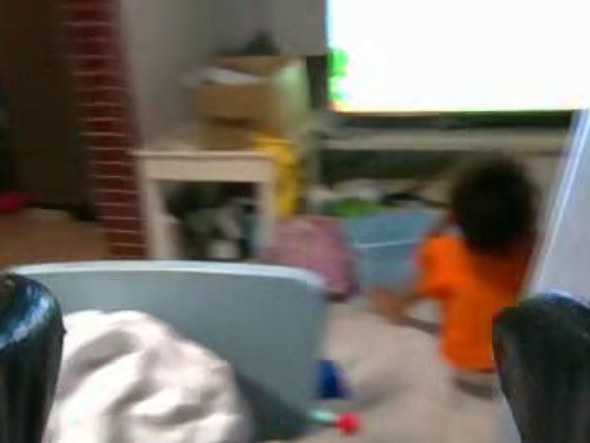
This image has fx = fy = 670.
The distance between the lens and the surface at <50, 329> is 9.2 cm.
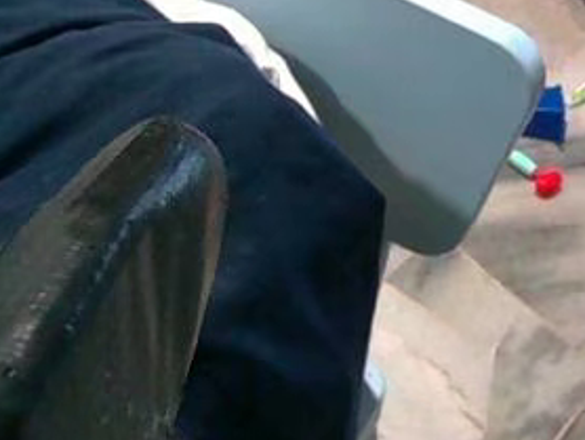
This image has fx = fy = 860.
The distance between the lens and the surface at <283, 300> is 32.6 cm.
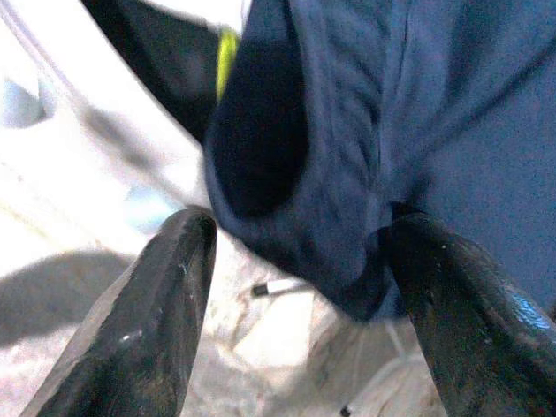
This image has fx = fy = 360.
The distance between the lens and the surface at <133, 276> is 6.7 cm.
